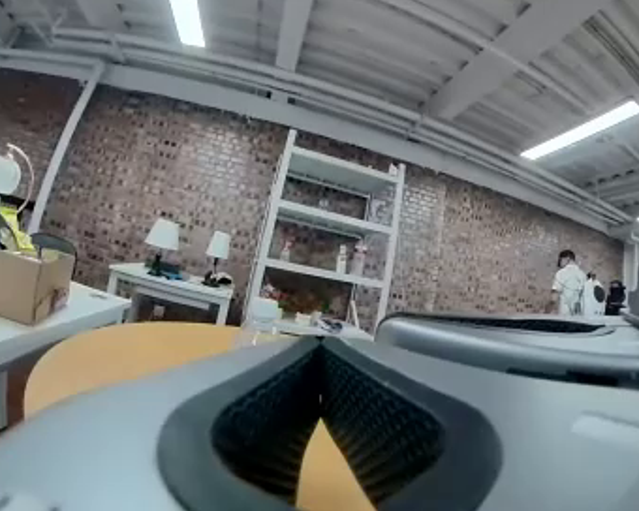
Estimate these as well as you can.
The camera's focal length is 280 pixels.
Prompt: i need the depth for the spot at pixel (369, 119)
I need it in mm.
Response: 2474 millimeters.

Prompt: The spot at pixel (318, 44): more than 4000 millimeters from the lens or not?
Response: Nope.

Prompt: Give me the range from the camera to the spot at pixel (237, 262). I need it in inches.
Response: 96.4 inches.

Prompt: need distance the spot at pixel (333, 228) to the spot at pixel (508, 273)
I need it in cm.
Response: 231.5 centimeters.

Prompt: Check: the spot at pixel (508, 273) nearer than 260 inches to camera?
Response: Yep.

